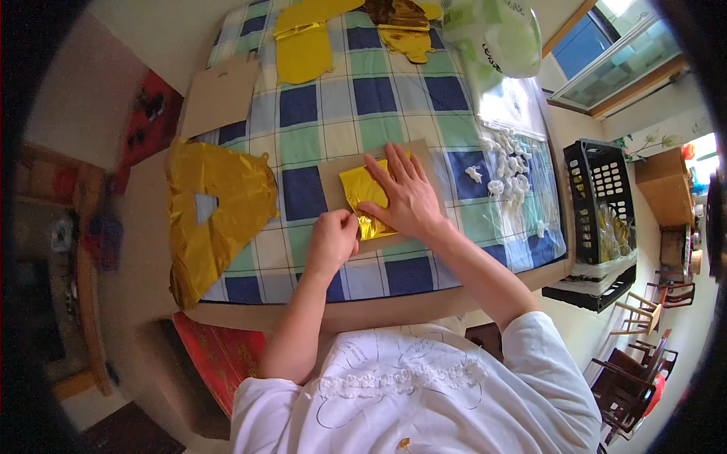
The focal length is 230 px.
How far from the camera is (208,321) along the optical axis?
37.0 cm

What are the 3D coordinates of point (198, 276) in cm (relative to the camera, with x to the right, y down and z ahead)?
(-33.7, 10.2, 36.0)

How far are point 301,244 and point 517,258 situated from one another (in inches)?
15.36

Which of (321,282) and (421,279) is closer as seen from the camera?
(321,282)

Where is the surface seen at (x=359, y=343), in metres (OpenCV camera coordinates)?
(-0.014, 0.179, 0.320)

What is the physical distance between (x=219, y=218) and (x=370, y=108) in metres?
0.349

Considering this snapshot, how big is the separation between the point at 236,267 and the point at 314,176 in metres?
0.215

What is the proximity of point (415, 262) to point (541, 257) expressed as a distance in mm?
280

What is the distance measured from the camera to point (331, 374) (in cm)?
24.0

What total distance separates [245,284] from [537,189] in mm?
613

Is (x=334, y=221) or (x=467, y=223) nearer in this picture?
(x=334, y=221)

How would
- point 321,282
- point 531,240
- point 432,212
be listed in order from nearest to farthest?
point 321,282 < point 432,212 < point 531,240

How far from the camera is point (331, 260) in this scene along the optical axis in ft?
0.982

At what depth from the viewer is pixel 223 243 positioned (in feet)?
1.209

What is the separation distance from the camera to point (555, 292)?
1.665ft

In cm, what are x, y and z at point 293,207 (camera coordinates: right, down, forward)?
(-12.7, -3.0, 37.4)

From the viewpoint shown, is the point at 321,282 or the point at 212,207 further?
the point at 212,207

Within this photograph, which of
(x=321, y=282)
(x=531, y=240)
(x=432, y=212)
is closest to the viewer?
(x=321, y=282)

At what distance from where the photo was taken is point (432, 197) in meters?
0.363

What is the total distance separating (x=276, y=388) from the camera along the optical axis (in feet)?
0.767

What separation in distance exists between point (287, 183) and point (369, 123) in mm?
177

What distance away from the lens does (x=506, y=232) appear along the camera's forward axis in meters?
0.380

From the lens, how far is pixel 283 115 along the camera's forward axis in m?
0.384
